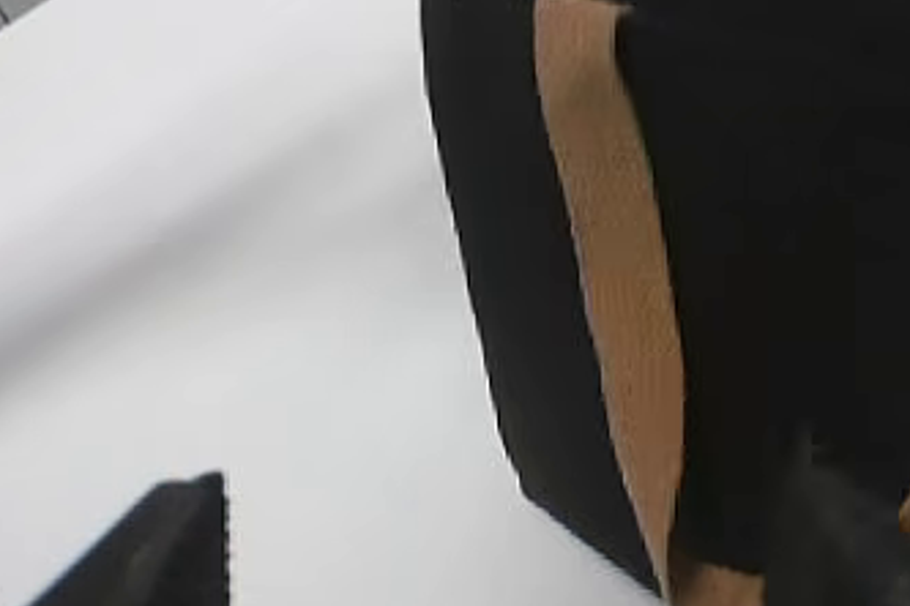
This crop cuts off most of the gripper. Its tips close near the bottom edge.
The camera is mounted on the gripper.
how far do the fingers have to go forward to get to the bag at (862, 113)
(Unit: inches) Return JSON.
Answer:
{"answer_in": 6.4}
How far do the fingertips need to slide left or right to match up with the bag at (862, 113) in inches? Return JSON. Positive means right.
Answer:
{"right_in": 3.0}
